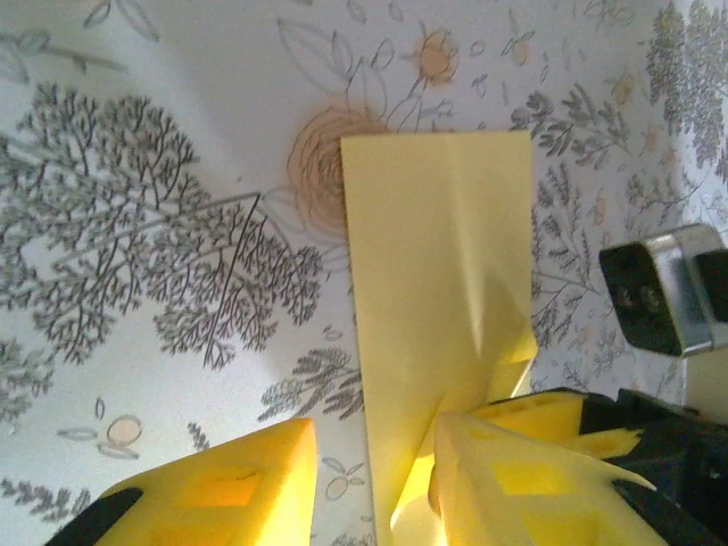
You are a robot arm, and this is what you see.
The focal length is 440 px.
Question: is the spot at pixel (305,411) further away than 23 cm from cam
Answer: no

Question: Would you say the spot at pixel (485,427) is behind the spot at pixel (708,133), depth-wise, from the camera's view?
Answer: no

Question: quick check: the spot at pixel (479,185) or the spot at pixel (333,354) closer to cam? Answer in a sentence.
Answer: The spot at pixel (333,354) is in front.

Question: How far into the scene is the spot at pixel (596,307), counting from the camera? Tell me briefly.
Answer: About 24.5 cm.

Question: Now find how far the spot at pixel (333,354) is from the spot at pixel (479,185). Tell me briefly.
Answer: ~8.7 cm

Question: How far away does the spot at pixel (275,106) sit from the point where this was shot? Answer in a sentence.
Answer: I'd estimate 11.9 cm.

